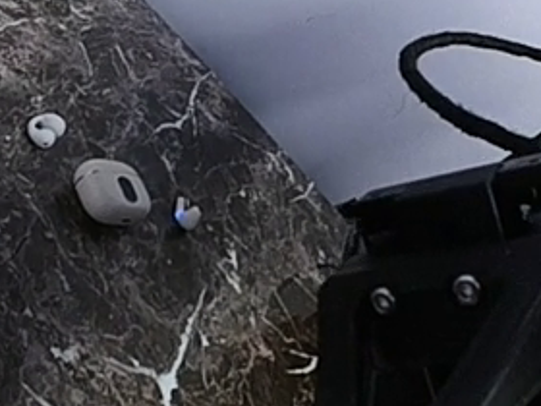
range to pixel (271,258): 22 inches
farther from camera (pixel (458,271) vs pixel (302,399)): pixel (302,399)
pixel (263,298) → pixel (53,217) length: 8 inches
